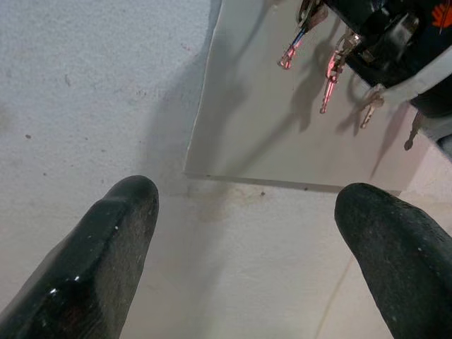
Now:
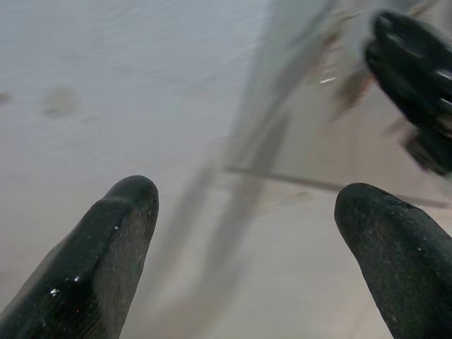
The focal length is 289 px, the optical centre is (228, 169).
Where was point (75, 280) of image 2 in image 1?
on the gripper
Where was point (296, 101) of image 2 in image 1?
[251, 104]
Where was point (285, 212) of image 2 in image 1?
[248, 211]
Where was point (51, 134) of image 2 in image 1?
out of view
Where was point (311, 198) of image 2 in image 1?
[272, 196]
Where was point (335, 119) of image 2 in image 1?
[290, 120]
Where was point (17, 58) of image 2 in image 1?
out of view
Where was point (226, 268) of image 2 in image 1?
[194, 270]
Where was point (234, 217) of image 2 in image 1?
[198, 221]
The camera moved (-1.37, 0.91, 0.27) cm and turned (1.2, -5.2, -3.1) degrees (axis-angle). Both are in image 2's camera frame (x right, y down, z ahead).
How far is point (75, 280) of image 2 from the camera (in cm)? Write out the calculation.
Same point in image 1: it moves with the camera, so can't triangulate
Depth ~ 5.4 cm
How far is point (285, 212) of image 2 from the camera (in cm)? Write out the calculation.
Same point in image 1: (248, 211)
Lens distortion: small
Without the rotation = (248, 211) rotated by (-1.2, 5.2, 3.1) degrees = (272, 219)
Parallax in x = 272 - 285 = -13 px
Pixels from centre = 272 - 228 = 44 px
Depth = (focal length * move right - pixels from centre * move ahead) / parallax = (289 * (-1.37) - 44 * 0.27) / (-13) = (-395.93 - 11.88) / (-13) = -407.81 / (-13) = 31.4 cm
